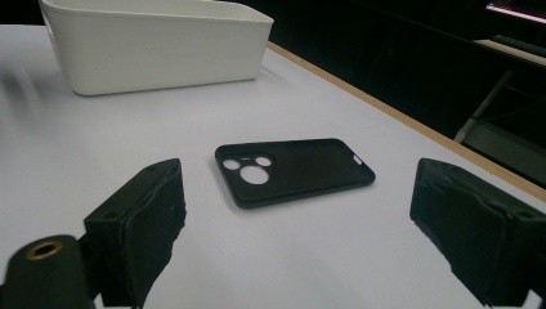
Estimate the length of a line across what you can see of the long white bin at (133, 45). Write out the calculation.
Physical size ≈ 26.1 cm
Edge pixels: (53, 47), (264, 47)
Apparent size = 264 − 53 = 211 px
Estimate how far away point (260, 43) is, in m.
0.421
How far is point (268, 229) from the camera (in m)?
0.228
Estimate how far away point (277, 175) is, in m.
0.282
